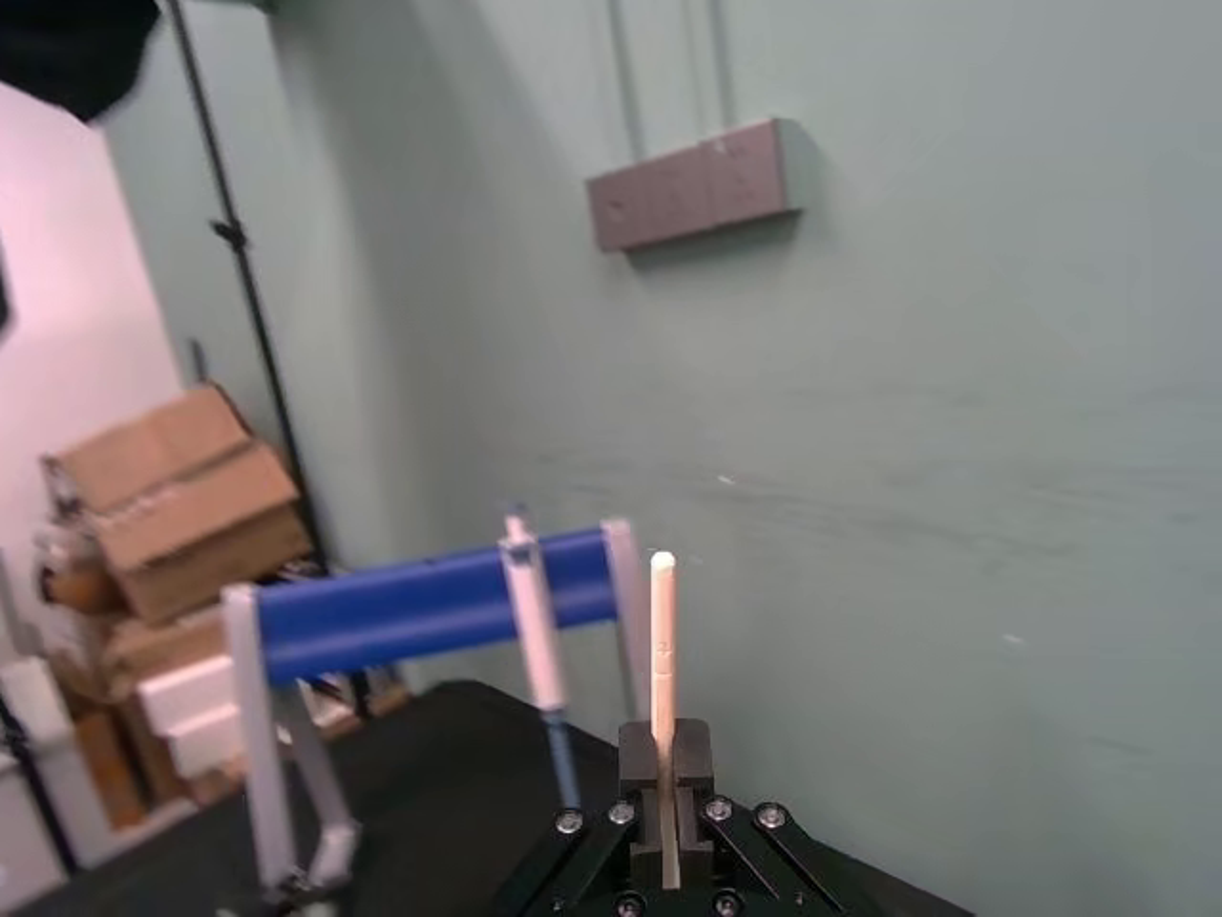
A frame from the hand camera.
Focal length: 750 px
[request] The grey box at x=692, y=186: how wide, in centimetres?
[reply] Approximately 9.0 centimetres.
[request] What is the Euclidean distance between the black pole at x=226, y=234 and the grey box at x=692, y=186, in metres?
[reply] Approximately 0.674 metres.
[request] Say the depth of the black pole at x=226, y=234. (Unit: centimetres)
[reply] Approximately 103.9 centimetres.
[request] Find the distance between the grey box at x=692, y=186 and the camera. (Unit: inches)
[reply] Approximately 30.9 inches.
